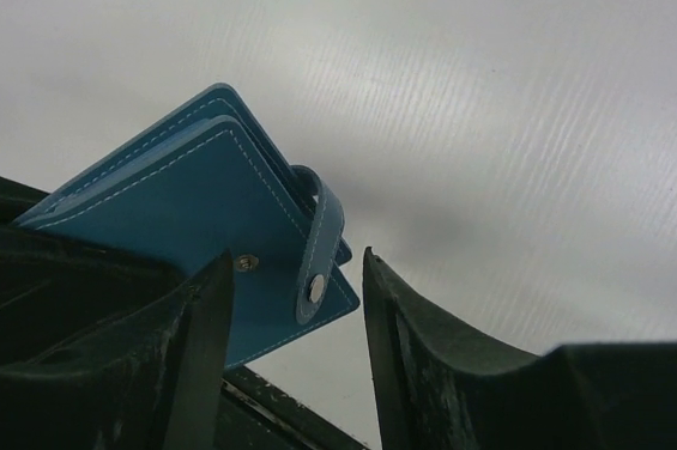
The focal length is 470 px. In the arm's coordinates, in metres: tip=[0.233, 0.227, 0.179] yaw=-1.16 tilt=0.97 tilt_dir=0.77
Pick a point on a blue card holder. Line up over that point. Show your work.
Blue card holder: pixel (201, 186)
Where the gripper would land: (313, 262)
Offset right in the picture ≈ -0.017 m
Offset up in the picture ≈ 0.024 m
Picture right, in the arm's axes = (cos(yaw), sin(yaw)) = (cos(-1.16), sin(-1.16)) = (0.399, -0.917)
Picture up, in the arm's axes = (-sin(yaw), cos(yaw)) = (0.917, 0.399)
Move = offset right * picture right + offset up * picture up = -0.017 * (0.399, -0.917) + 0.024 * (0.917, 0.399) = (0.015, 0.025) m
Target = tip + move = (0.233, 0.227) + (0.015, 0.025) = (0.248, 0.252) m
Length of the move = sqrt(0.015^2 + 0.025^2) = 0.029 m
Lined up before moving (within 0.02 m)? 0.029 >= 0.02, so no
